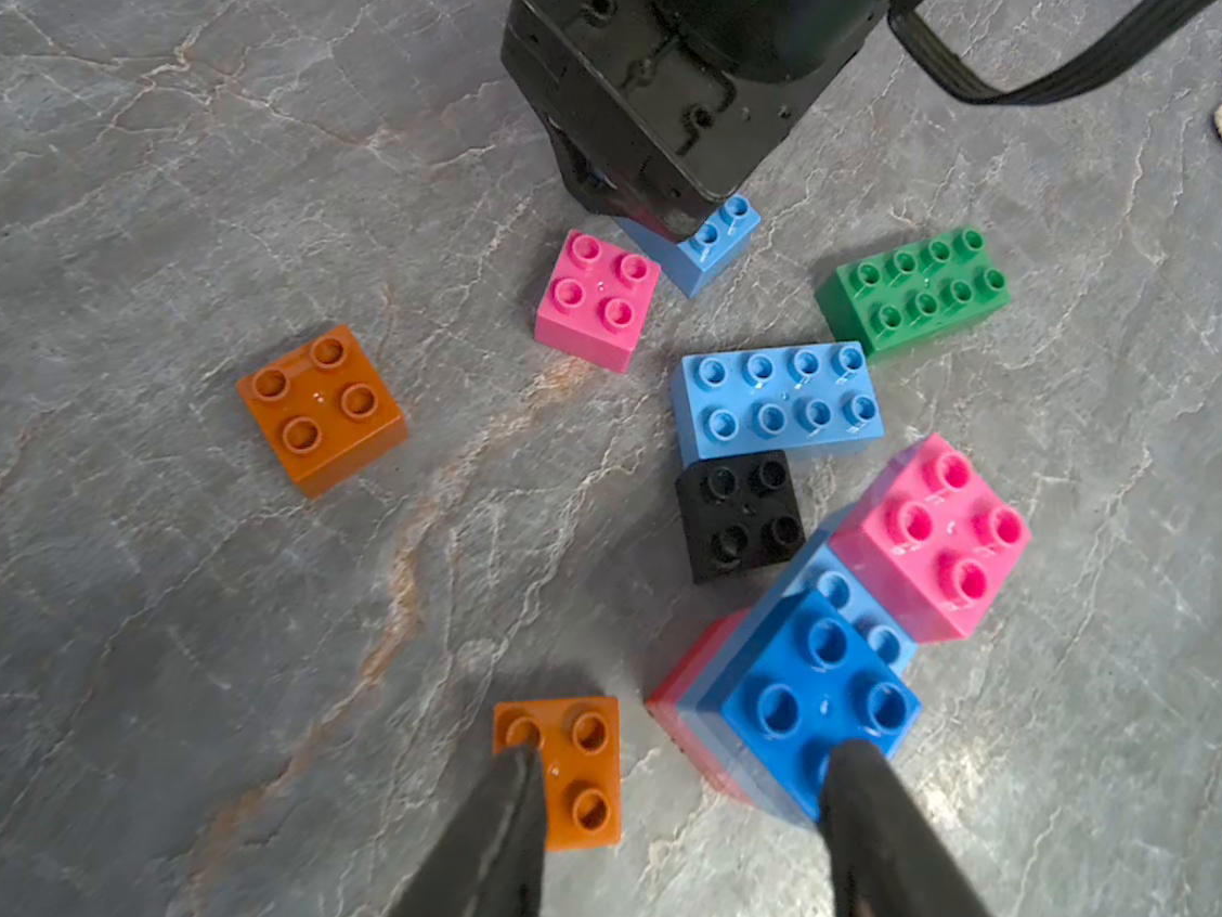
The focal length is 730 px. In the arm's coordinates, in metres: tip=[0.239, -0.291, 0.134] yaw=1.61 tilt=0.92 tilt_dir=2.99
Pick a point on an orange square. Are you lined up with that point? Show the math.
Orange square: pixel (573, 725)
Going straight down, the gripper lands at: (578, 758)
Offset right in the picture ≈ -0.002 m
Offset up in the picture ≈ 0.007 m
Picture right, in the arm's axes = (cos(yaw), sin(yaw)) = (cos(1.61), sin(1.61)) = (-0.039, 0.999)
Picture up, in the arm's axes = (-sin(yaw), cos(yaw)) = (-0.999, -0.039)
Move = offset right · picture right + offset up · picture up = -0.002 · (-0.039, 0.999) + 0.007 · (-0.999, -0.039) = (-0.007, -0.002) m
Target = tip + move = (0.239, -0.291) + (-0.007, -0.002) = (0.232, -0.293) m
Distance to move = √((-0.007)² + (-0.002)²) = 0.007 m
Lined up (within 0.02 m)? 0.007 < 0.02, so yes
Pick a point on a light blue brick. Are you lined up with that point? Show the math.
Light blue brick: pixel (790, 396)
Going straight down, the gripper lands at: (578, 758)
Offset right in the picture ≈ 0.064 m
Offset up in the picture ≈ 0.098 m
Picture right, in the arm's axes = (cos(yaw), sin(yaw)) = (cos(1.61), sin(1.61)) = (-0.039, 0.999)
Picture up, in the arm's axes = (-sin(yaw), cos(yaw)) = (-0.999, -0.039)
Move = offset right · picture right + offset up · picture up = 0.064 · (-0.039, 0.999) + 0.098 · (-0.999, -0.039) = (-0.100, 0.060) m
Target = tip + move = (0.239, -0.291) + (-0.100, 0.060) = (0.139, -0.231) m
Distance to move = √((-0.100)² + 0.060²) = 0.117 m
Lined up (within 0.02 m)? 0.117 ≥ 0.02, so no
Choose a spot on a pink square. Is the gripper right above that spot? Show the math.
Pink square: pixel (588, 319)
Going straight down, the gripper lands at: (578, 758)
Offset right in the picture ≈ -0.002 m
Offset up in the picture ≈ 0.115 m
Picture right, in the arm's axes = (cos(yaw), sin(yaw)) = (cos(1.61), sin(1.61)) = (-0.039, 0.999)
Picture up, in the arm's axes = (-sin(yaw), cos(yaw)) = (-0.999, -0.039)
Move = offset right · picture right + offset up · picture up = -0.002 · (-0.039, 0.999) + 0.115 · (-0.999, -0.039) = (-0.115, -0.006) m
Target = tip + move = (0.239, -0.291) + (-0.115, -0.006) = (0.124, -0.297) m
Distance to move = √((-0.115)² + (-0.006)²) = 0.115 m
Lined up (within 0.02 m)? 0.115 ≥ 0.02, so no
